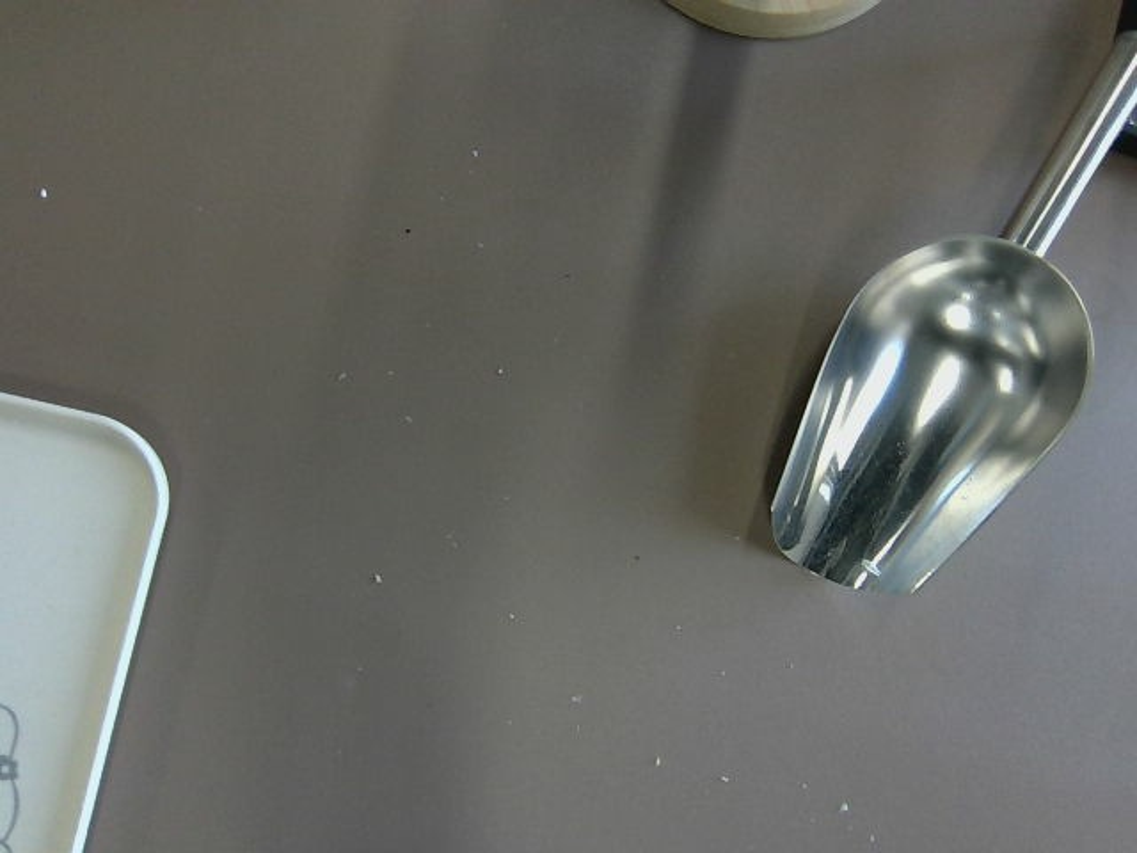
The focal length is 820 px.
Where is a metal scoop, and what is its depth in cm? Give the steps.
Pixel: (953, 377)
Opposite edges: (922, 249), (1081, 394)
Size in the image = √((1081 − 922)² + (394 − 249)²) = 215 px
Physical size ≈ 8.2 cm
Depth = focal length × physical size ÷ size in the image = 820 × 8.2 ÷ 215 = 31.3 cm
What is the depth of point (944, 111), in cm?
36.1
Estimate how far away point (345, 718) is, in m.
0.335
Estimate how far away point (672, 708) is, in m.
0.342
